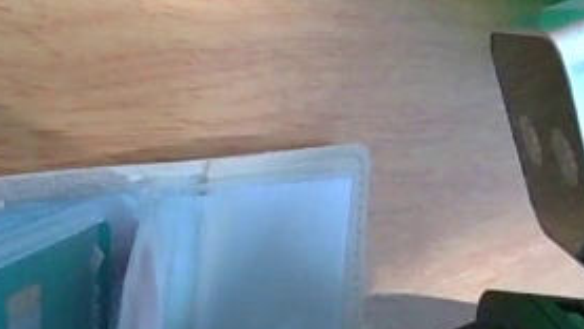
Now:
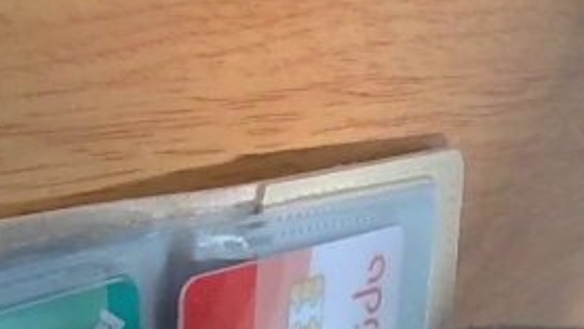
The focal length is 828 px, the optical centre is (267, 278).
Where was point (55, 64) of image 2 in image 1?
[89, 89]
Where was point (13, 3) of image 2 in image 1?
[65, 44]
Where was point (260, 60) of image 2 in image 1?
[226, 94]
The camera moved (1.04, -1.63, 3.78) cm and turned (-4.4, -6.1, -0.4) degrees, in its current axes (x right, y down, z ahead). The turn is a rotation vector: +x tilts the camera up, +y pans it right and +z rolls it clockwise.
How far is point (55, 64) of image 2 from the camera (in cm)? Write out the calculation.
In image 1: (89, 89)
Lens distortion: small
With the camera's turn undone = (89, 89) rotated by (4.4, 6.1, 0.4) degrees = (178, 24)
Disparity in x = 178 − 55 = 123 px
Pixels from centre = 178 − 267 = -89 px
Depth = (focal length × move right − pixels from centre × move ahead) / disparity = (828 × 1.04 − (-89) × 3.78) / 123 = (861.12 − (-336.42)) / 123 = 1197.54 / 123 = 9.7 cm
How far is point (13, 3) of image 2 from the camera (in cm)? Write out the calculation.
In image 1: (65, 44)
Lens distortion: small
With the camera's turn undone = (65, 44) rotated by (4.4, 6.1, 0.4) degrees = (154, -22)
Disparity in x = 154 − 13 = 141 px
Pixels from centre = 154 − 267 = -113 px
Depth = (focal length × move right − pixels from centre × move ahead) / disparity = (828 × 1.04 − (-113) × 3.78) / 141 = (861.12 − (-427.14)) / 141 = 1288.26 / 141 = 9.1 cm
